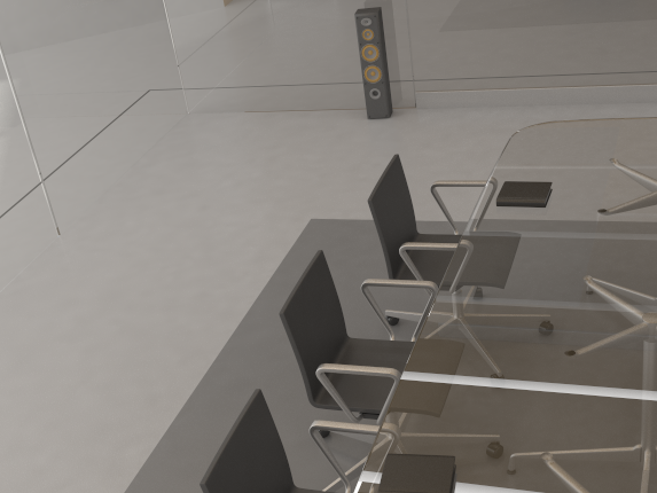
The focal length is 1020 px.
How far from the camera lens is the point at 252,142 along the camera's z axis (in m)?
6.82

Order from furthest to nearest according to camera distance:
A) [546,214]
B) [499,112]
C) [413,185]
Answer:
1. [499,112]
2. [413,185]
3. [546,214]

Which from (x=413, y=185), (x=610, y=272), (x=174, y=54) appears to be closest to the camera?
(x=610, y=272)

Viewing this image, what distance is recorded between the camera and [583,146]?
4302mm

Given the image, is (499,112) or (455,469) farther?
(499,112)

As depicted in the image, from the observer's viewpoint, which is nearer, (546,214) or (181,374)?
(546,214)

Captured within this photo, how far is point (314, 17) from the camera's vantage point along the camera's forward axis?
6828 mm

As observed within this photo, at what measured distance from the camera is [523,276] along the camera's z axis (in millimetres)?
3471

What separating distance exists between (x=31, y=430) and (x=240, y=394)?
3.04 feet

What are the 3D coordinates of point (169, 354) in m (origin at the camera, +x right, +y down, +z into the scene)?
(-0.74, 0.50, 4.68)

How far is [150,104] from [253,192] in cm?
131

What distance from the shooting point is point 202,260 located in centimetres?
545

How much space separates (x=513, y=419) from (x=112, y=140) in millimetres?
4321

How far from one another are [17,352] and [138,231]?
4.09 ft

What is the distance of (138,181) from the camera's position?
21.4 ft

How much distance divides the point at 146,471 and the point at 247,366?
754 mm

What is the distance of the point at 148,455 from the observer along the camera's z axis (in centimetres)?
404

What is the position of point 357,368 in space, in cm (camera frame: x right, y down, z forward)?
(9, 39, 327)

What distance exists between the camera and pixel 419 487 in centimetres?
258

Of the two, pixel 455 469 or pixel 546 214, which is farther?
pixel 546 214

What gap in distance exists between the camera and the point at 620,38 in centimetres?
629

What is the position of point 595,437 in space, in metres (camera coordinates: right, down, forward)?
(0.70, 0.51, 2.72)

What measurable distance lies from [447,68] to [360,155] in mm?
877
